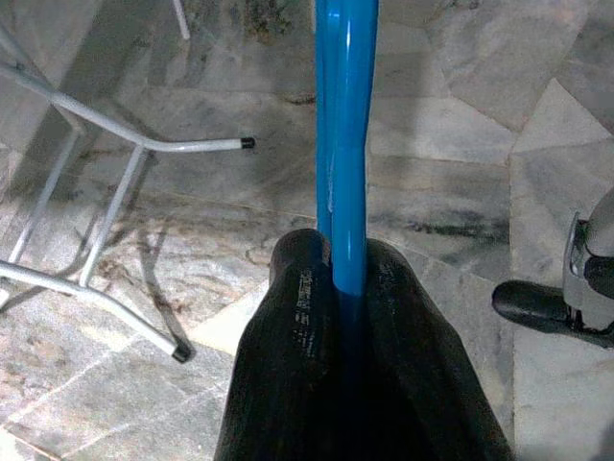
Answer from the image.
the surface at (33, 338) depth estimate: 90.4 cm
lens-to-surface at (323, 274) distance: 7.0 cm
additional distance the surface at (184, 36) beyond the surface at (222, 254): 26.7 cm
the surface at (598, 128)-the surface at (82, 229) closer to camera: the surface at (598, 128)
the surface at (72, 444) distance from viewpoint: 78.7 cm
